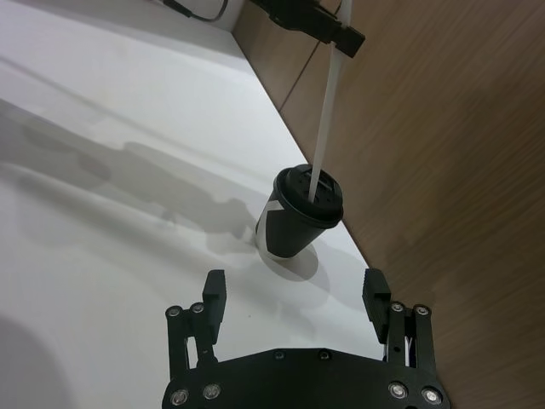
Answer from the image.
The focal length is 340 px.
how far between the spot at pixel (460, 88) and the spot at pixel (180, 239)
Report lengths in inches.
The distance is about 15.1 in.
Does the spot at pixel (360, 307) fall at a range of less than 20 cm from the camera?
no
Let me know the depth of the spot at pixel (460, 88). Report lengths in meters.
Somewhere near 0.406 m.
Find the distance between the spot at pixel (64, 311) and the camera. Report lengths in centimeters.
Estimated at 27.9 cm.
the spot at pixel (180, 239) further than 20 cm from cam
yes
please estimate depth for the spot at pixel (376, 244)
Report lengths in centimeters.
Close to 50.0 cm.
